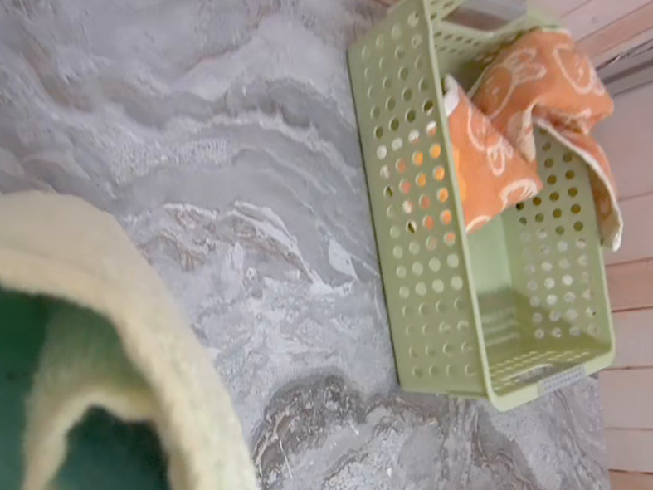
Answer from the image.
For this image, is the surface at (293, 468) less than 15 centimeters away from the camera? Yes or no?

no

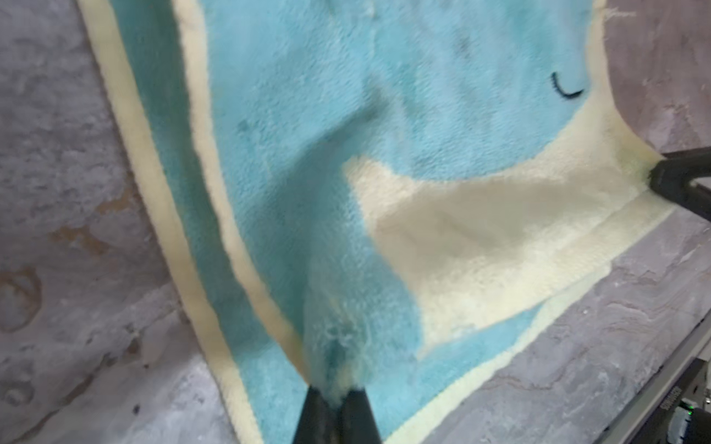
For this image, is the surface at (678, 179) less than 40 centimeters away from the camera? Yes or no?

yes

